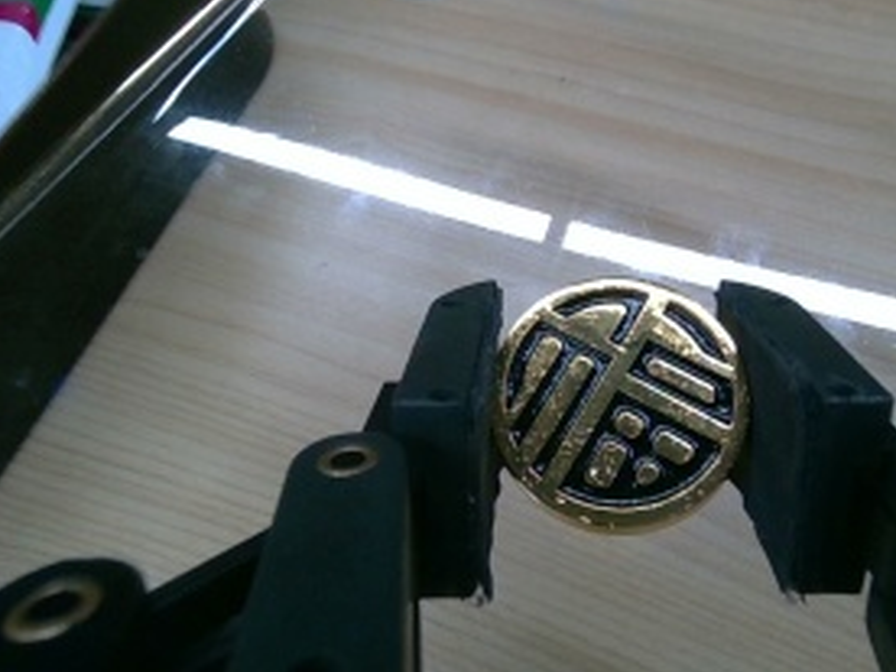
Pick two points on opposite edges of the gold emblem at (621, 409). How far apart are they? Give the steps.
Physical span: about 2.9 cm
Edge pixels: (621, 280), (621, 527)
Apparent span = 527 - 280 = 247 px
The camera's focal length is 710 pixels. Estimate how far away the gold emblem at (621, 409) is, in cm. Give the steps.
Depth = focal length * physical span / apparent span = 710 * 2.9 / 247 = 8.3 cm
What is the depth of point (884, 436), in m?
0.07
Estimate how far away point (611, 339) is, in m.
0.09
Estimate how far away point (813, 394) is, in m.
0.07
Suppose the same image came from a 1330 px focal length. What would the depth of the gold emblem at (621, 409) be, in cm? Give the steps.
Depth = focal length * physical span / apparent span = 1330 * 2.9 / 247 = 15.6 cm
